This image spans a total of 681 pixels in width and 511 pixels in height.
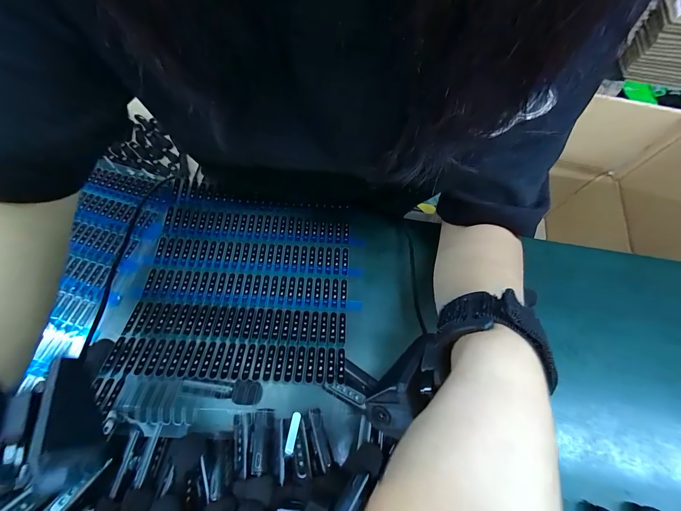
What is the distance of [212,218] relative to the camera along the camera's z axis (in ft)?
1.118

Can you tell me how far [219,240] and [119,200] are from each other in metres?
0.128

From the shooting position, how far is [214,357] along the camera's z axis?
26.3cm

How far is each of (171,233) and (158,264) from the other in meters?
0.037

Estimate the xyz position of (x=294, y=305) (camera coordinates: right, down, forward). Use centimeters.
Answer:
(-4.6, 5.0, 30.0)

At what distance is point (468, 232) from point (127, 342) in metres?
0.319

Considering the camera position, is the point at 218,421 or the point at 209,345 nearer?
the point at 218,421

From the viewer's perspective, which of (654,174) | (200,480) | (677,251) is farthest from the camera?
(654,174)

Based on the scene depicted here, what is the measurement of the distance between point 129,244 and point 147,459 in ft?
0.679

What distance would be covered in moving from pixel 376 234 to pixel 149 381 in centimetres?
25.1

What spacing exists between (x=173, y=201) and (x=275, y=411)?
251mm

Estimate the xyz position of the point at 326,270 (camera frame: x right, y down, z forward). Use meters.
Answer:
(-0.015, 0.016, 0.320)

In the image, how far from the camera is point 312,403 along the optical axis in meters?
0.251

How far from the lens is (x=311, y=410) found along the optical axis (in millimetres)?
249

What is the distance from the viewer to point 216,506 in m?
0.211

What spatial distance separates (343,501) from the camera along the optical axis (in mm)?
204

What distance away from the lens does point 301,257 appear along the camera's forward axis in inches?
12.81

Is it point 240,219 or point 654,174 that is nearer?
point 240,219

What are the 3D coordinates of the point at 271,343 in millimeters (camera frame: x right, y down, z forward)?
(-63, 81, 275)

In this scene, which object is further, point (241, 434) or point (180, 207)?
point (180, 207)

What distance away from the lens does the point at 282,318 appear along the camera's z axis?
0.958ft

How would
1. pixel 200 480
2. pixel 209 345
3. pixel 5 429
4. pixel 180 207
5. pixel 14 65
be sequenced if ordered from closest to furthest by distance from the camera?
pixel 5 429 → pixel 14 65 → pixel 200 480 → pixel 209 345 → pixel 180 207

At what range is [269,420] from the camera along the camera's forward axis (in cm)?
24.5
